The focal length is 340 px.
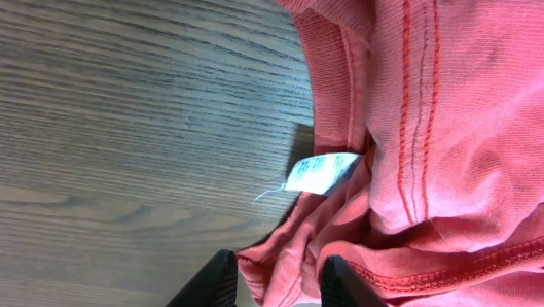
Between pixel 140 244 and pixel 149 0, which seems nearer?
pixel 149 0

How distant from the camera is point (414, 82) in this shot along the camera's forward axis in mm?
93

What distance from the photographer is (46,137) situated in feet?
0.506

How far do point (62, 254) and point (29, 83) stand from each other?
14.8 cm

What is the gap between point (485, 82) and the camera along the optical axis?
9.2cm

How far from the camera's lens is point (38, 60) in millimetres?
126

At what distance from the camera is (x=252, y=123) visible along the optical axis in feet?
0.467

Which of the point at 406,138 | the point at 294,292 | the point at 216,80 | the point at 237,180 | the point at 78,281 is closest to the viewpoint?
the point at 406,138

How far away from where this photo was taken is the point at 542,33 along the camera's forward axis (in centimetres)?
8.7

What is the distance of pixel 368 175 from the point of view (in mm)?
141

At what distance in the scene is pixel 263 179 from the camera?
0.550 feet

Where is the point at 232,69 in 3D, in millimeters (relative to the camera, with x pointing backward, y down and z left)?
(-125, -31, 14)

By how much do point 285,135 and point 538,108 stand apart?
0.091m

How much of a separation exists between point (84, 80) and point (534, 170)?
17.0cm

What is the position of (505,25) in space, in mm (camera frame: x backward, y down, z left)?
(-85, -34, -62)

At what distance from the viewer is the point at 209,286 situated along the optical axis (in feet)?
0.232

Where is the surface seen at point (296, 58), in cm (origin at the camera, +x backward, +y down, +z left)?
(-12.0, -3.4, -0.9)

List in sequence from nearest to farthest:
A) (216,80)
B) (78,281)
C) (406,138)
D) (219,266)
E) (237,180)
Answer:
(219,266), (406,138), (216,80), (237,180), (78,281)

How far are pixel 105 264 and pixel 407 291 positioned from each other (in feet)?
0.663

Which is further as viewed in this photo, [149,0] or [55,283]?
[55,283]

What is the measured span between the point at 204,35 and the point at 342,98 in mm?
56

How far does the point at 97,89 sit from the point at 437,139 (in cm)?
12.7

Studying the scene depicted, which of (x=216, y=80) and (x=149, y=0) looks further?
(x=216, y=80)
